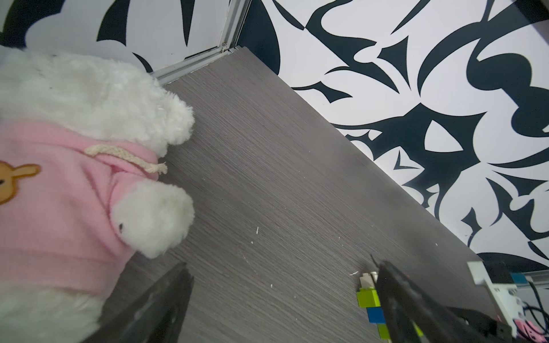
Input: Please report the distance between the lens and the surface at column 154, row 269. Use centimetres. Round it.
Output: 20 centimetres
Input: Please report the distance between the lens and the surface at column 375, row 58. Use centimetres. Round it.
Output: 46 centimetres
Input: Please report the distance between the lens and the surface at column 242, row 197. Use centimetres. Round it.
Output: 29 centimetres
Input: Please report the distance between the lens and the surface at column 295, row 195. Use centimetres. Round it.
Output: 35 centimetres
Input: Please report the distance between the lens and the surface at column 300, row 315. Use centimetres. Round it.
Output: 25 centimetres
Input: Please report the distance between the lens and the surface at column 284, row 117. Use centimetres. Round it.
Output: 46 centimetres
